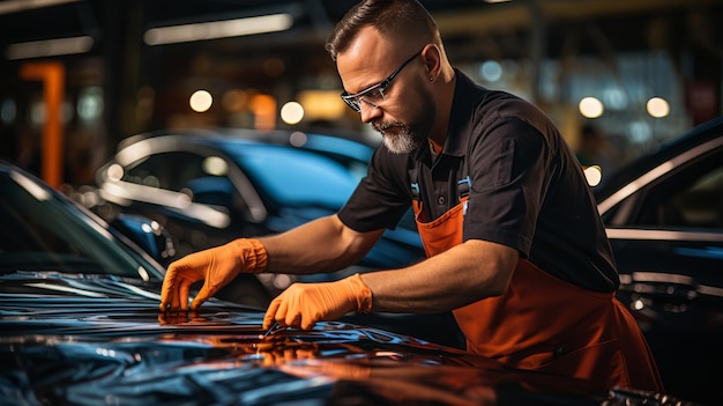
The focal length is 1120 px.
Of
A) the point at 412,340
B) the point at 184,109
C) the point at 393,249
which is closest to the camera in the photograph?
the point at 412,340

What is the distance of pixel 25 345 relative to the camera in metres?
2.38

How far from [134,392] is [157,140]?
631 cm

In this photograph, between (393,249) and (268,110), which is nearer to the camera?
(393,249)

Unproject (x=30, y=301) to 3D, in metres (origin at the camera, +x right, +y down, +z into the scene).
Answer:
(-0.89, 0.27, 3.01)

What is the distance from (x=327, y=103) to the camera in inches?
744

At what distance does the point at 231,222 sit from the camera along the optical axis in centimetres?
676

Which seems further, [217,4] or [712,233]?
[217,4]

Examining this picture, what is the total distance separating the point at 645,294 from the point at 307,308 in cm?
196

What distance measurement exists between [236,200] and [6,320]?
4.23 meters

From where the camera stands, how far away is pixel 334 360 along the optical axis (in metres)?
2.40

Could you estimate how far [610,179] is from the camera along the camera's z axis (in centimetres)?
466

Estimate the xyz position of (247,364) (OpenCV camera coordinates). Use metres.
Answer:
(-0.23, 0.33, 2.29)

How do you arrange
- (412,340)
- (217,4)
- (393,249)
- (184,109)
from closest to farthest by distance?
(412,340) < (393,249) < (217,4) < (184,109)

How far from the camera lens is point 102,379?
2199mm

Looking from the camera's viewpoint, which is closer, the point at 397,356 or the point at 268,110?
the point at 397,356

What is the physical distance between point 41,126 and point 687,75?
9.72m

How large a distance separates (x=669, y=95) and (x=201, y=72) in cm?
792

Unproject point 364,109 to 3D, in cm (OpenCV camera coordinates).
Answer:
(1, -25, 301)

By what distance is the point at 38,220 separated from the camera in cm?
396

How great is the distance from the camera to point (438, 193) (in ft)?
10.4

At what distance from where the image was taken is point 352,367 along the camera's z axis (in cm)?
233

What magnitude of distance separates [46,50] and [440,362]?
56.8ft
